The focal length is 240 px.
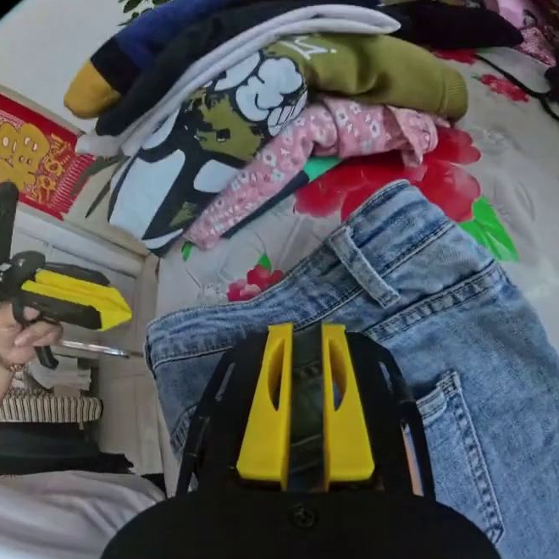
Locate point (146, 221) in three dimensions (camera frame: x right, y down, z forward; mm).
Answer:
(-168, -80, 280)

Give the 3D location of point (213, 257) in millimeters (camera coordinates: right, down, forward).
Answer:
(-101, -35, 361)

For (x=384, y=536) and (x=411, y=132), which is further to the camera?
(x=411, y=132)

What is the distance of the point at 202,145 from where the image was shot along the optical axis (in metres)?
0.234

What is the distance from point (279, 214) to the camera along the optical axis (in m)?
0.336

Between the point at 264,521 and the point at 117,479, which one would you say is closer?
the point at 264,521

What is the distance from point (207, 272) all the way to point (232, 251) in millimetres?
51

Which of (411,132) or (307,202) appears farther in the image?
(307,202)

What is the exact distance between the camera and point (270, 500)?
38 millimetres

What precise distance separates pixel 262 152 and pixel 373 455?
305 millimetres

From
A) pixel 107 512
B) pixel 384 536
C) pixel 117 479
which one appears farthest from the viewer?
pixel 117 479

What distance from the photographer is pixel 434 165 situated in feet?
0.842

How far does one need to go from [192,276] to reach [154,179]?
16.3 cm

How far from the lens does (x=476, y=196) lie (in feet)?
0.729

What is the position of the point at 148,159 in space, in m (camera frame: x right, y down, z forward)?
(-0.148, -0.145, 0.241)

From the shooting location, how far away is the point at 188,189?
0.268 metres

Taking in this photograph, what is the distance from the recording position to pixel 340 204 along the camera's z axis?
0.298 m

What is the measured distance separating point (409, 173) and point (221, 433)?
0.332 meters

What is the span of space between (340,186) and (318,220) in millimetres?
59

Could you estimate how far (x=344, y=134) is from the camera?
255 mm

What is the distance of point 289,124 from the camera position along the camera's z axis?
25.4 centimetres

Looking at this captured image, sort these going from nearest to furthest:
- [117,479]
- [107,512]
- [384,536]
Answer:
1. [384,536]
2. [107,512]
3. [117,479]

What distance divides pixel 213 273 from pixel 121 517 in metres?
0.403
